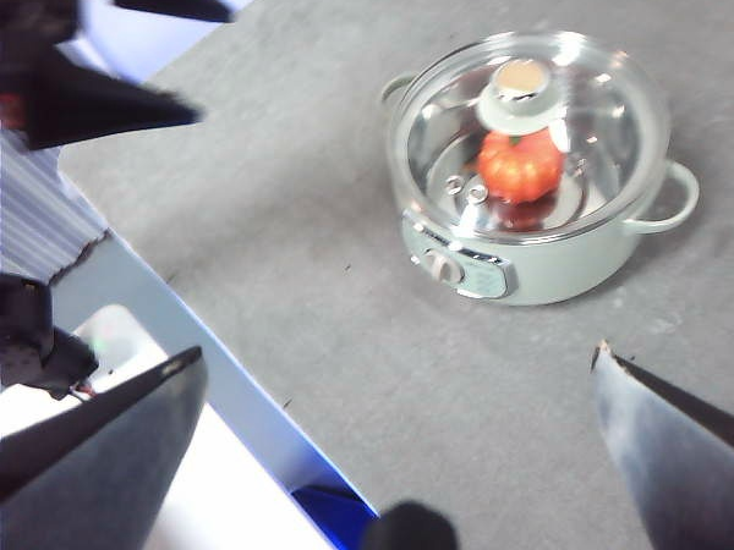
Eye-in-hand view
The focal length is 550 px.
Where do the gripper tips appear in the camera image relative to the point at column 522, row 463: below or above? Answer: The gripper tips appear above the point at column 522, row 463 in the camera image.
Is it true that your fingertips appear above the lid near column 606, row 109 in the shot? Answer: No.
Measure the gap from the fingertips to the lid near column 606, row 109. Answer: Around 446 millimetres to the lid near column 606, row 109.
